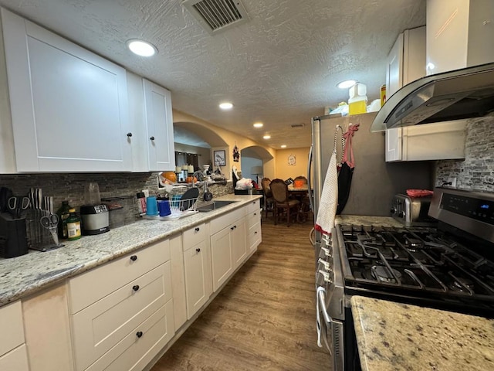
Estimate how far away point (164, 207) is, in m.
1.771
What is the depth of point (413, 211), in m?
1.237
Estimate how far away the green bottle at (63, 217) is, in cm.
125.9
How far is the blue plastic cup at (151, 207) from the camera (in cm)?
179.4
